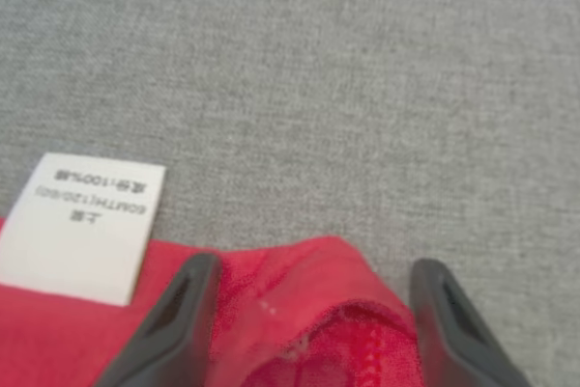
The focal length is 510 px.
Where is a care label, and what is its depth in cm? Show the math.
Pixel: (79, 227)
Endpoints: (11, 211), (149, 238)
Size in the image = √((149 − 11)² + (238 − 211)²) = 141 px
Actual size ≈ 2.9 cm
Distance from the camera = focal length × actual size ÷ size in the image = 510 × 2.9 ÷ 141 = 10.5 cm
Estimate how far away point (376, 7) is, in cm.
13.0
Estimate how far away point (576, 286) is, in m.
0.101
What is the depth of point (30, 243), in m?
0.097
